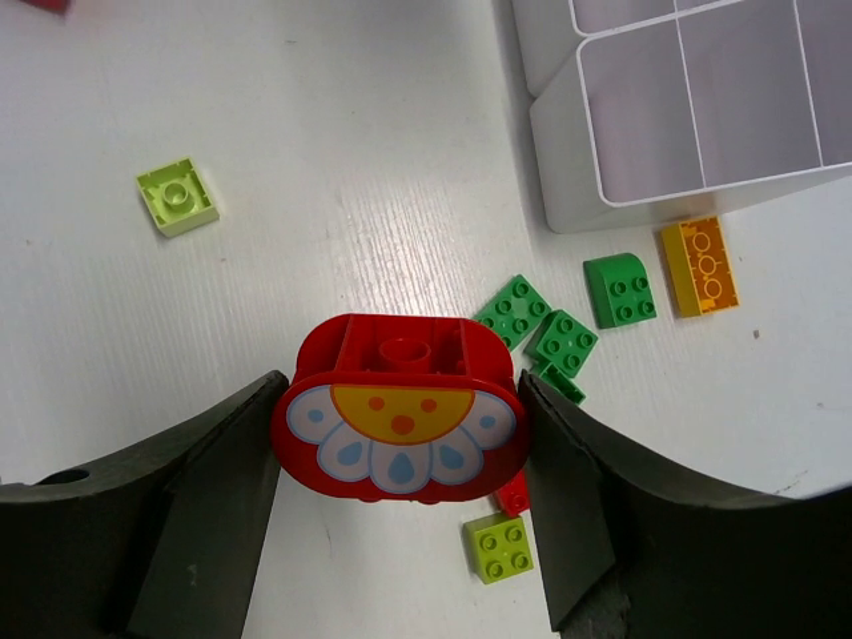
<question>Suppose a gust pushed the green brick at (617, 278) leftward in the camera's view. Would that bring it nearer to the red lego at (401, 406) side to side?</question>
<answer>yes</answer>
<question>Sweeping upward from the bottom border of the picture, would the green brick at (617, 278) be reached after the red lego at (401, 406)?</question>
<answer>yes</answer>
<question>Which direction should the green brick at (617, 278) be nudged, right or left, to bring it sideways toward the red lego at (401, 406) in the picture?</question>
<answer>left</answer>
